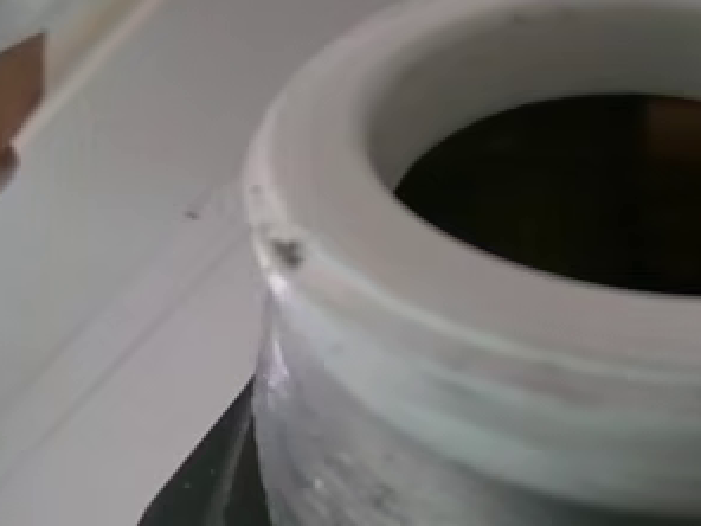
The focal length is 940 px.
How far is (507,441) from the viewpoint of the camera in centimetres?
5.1

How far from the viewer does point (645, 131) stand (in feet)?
0.210

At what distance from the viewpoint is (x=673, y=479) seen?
49 mm

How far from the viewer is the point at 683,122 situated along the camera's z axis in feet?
0.206

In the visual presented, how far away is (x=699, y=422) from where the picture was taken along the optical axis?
0.047 m

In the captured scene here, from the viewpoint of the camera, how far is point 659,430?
0.047 m

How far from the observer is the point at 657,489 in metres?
0.049

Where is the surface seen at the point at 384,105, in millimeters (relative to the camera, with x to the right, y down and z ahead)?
(2, -10, 58)

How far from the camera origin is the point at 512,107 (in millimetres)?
63

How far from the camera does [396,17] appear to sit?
0.200ft
